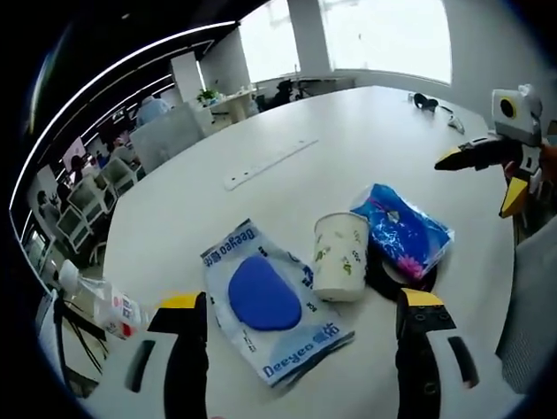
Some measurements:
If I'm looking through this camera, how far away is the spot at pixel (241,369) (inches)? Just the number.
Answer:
5.9
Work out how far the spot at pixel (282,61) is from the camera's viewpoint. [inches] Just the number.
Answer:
105.1
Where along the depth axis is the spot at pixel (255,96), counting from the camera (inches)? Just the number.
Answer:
92.6
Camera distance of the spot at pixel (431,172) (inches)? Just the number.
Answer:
12.2
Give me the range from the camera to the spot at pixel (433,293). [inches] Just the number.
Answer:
6.0
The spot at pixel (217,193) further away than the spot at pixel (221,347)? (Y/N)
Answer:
Y
